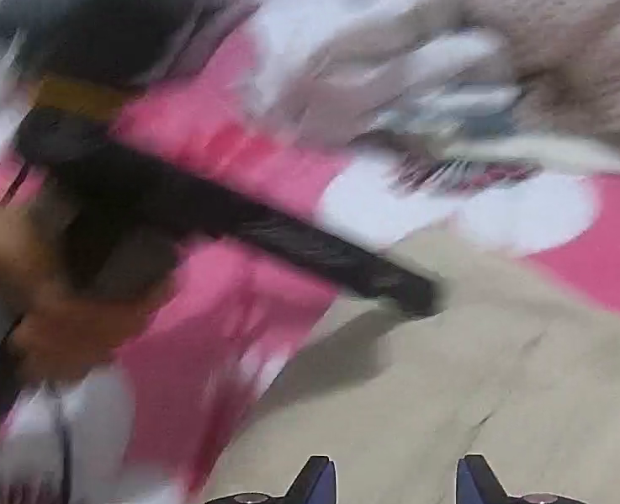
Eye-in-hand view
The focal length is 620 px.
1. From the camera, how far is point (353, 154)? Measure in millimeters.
Around 481 mm.
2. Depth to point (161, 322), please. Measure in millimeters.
Around 357 mm.
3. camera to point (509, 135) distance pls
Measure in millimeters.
Around 464 mm.
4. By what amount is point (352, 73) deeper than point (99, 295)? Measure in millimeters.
Around 243 mm.
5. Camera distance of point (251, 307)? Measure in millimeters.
Around 357 mm.
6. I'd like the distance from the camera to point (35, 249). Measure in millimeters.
Around 191 mm.
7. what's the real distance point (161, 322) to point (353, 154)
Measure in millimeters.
Around 207 mm.
